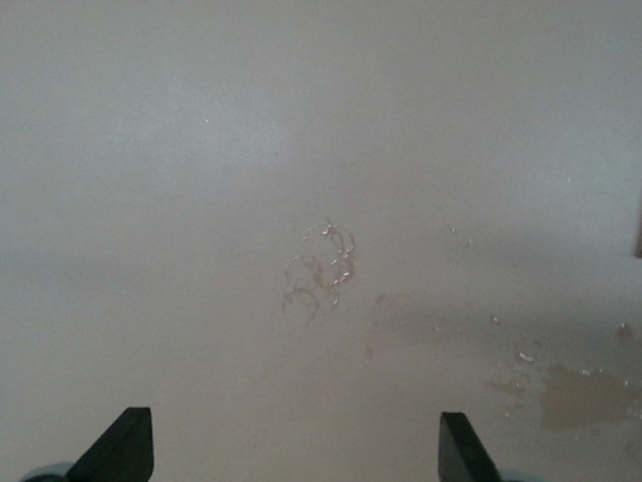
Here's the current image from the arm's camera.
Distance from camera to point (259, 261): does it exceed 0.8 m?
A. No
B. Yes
A.
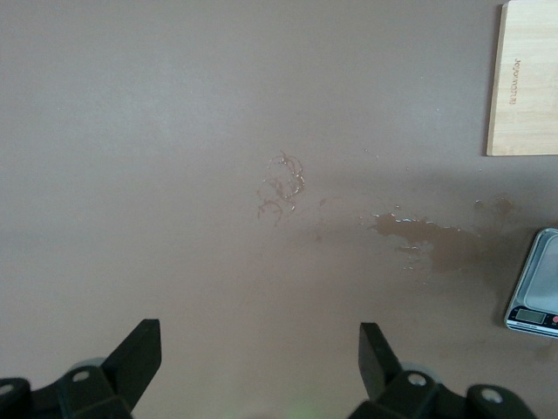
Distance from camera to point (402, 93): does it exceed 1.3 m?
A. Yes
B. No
B.
